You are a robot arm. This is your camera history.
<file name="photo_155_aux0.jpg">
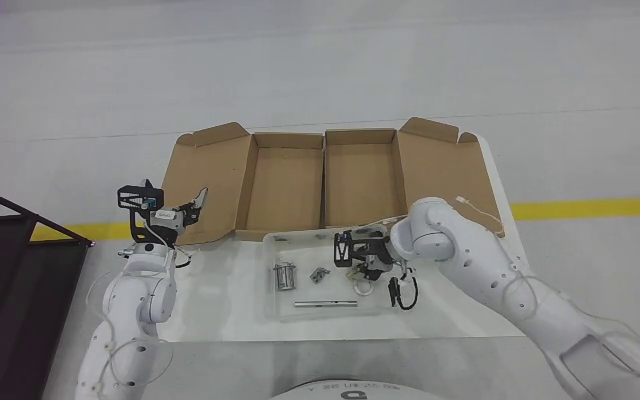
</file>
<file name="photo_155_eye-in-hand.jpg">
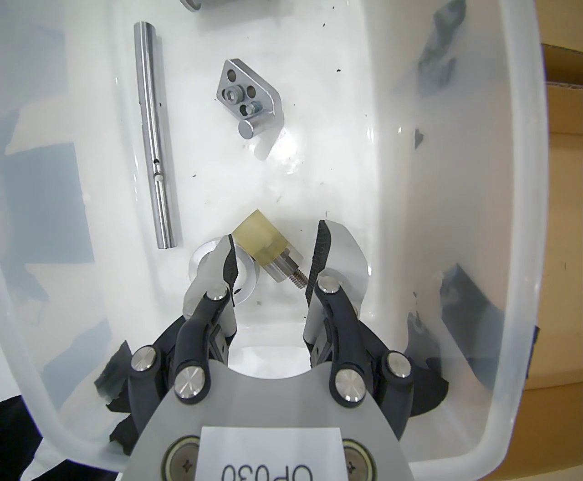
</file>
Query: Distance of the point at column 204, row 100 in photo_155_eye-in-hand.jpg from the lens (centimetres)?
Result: 15.0 centimetres
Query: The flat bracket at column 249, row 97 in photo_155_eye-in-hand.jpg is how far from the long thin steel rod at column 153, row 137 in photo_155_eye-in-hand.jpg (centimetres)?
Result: 7.6 centimetres
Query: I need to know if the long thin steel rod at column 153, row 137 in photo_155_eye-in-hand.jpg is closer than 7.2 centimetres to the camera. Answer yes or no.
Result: no
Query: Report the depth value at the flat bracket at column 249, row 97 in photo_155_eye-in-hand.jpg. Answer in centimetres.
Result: 14.0 centimetres
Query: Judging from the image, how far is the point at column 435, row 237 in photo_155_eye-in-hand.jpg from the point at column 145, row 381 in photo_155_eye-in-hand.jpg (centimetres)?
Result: 17.1 centimetres
